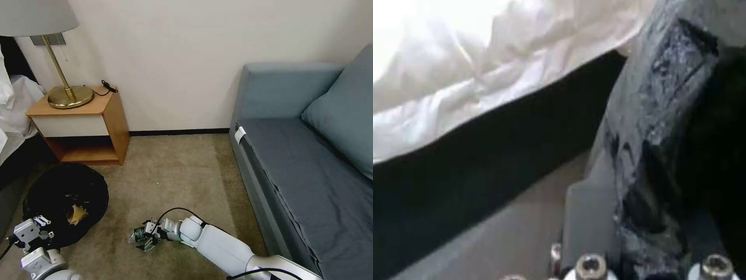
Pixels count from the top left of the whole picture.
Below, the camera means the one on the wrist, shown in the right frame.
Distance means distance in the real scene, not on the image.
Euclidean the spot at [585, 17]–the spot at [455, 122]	20.2 cm
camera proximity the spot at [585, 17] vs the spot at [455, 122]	the spot at [455, 122]
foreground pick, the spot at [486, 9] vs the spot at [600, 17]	the spot at [486, 9]
